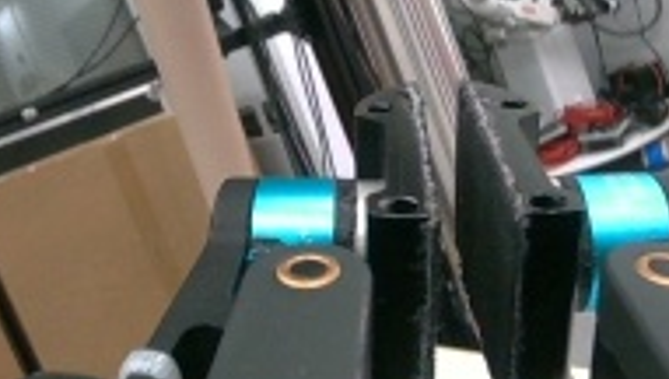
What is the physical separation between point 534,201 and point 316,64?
5.102 feet

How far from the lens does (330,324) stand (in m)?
0.064

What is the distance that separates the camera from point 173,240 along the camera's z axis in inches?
83.07

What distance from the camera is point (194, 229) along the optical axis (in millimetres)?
2141

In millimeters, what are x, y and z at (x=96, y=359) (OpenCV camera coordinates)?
(-605, 429, 2004)

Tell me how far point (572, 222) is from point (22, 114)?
1280 mm

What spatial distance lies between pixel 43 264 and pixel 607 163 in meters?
1.987

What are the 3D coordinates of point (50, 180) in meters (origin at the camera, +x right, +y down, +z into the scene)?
(-0.721, -0.026, 1.967)

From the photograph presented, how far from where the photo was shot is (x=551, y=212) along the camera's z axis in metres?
0.084

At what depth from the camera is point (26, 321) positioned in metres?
1.927

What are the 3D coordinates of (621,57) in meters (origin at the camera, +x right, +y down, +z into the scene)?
(1.335, -0.611, 3.445)

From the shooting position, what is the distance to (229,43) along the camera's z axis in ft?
4.737

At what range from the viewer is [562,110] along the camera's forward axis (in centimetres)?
304.2

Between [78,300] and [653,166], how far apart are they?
6.835 ft

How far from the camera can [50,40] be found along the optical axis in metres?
2.780

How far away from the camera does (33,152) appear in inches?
82.86
